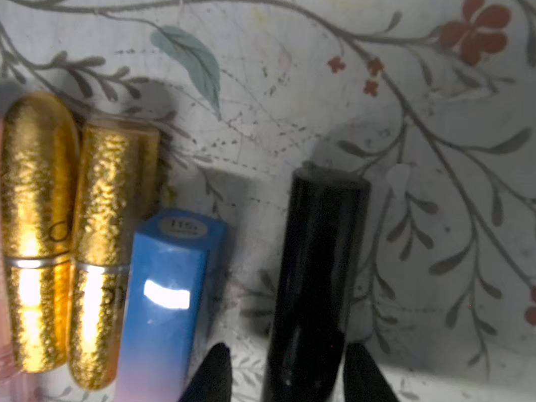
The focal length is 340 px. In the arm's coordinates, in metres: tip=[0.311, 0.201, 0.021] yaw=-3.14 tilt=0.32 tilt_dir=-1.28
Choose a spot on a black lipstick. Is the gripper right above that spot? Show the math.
Black lipstick: at (310, 284)
Where the gripper would land: (294, 364)
Offset right in the picture ≈ 0.004 m
Offset up in the picture ≈ 0.027 m
Picture right, in the arm's axes = (cos(yaw), sin(yaw)) = (cos(-3.14), sin(-3.14)) = (-1.000, -0.002)
Picture up, in the arm's axes = (-sin(yaw), cos(yaw)) = (0.002, -1.000)
Move = offset right · picture right + offset up · picture up = 0.004 · (-1.000, -0.002) + 0.027 · (0.002, -1.000) = (-0.004, -0.027) m
Goal = tip + move = (0.311, 0.201) + (-0.004, -0.027) = (0.307, 0.174) m
Distance to move = √((-0.004)² + (-0.027)²) = 0.027 m
Lined up (within 0.02 m)? 0.027 ≥ 0.02, so no
